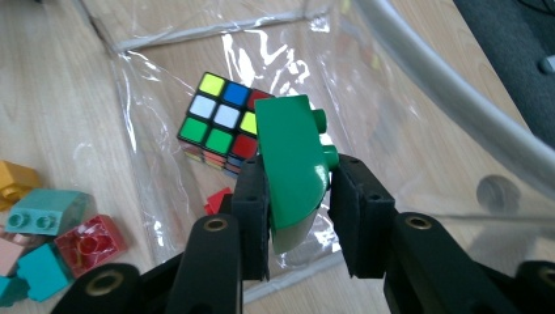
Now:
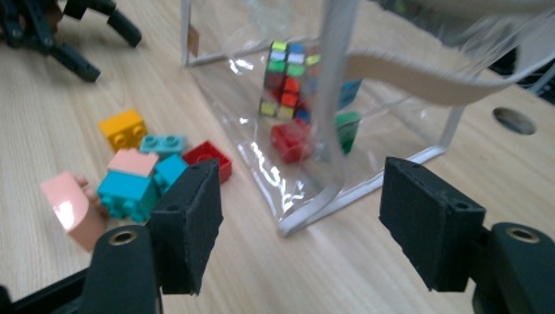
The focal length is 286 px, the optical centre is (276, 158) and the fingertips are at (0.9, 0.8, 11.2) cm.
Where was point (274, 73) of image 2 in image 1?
[188, 144]
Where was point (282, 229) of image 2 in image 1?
out of view
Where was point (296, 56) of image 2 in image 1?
[229, 112]
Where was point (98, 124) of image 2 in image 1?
out of view
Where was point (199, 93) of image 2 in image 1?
[116, 107]
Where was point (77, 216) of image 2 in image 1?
out of view
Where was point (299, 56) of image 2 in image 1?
[233, 113]
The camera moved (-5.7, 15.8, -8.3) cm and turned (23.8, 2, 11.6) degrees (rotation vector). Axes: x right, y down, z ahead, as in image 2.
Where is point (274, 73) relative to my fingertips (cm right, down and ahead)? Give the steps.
In image 1: (188, 144)
Lens distortion: small
Without the rotation = (188, 144) rotated by (-23.8, -2, -11.6) degrees = (181, 289)
Disparity in y = 289 - 73 = 216 px
Pixels from centre = 289 - 158 = 131 px
Depth = (focal length × move down - pixels from centre × move ahead) / disparity = (286 × 15.8 - 131 × (-8.3)) / 216 = (4518.8 - (-1087.3)) / 216 = 5606.1 / 216 = 26.0 cm
Right of the camera = (x - centre x) × depth / focal length = (274 - 276) × 26.0 / 286 = -0.2 cm
Down from the camera = (y - centre y) × depth / focal length = (73 - 158) × 26.0 / 286 = -7.7 cm
Offset = (right, down, depth) - fingertips = (-0.2, -7.7, 26.0) - (0.9, 0.8, 11.2) = (-1.1, -8.5, 14.8) cm
Is that point where the fingertips would close? no
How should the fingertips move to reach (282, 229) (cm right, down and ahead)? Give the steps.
In image 1: out of view, so can't triangulate
Depth by eye ≈ 21.5 cm
Right of the camera = (x - centre x) × depth / focal length = (282 - 276) × 21.5 / 286 = 0.5 cm
Down from the camera = (y - centre y) × depth / focal length = (229 - 158) × 21.5 / 286 = 5.3 cm
Offset = (right, down, depth) - fingertips = (0.5, 5.3, 21.5) - (0.9, 0.8, 11.2) = (-0.4, 4.5, 10.3) cm
Is that point where the fingertips would close? no
